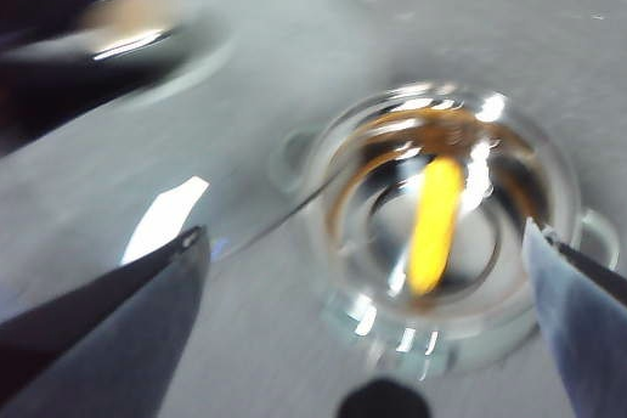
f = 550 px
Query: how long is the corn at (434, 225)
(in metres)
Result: 0.138
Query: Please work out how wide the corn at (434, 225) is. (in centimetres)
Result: 3.9
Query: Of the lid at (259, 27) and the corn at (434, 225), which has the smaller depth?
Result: corn
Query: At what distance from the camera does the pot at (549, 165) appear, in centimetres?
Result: 47.1
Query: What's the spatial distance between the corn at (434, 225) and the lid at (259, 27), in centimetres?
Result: 42.0
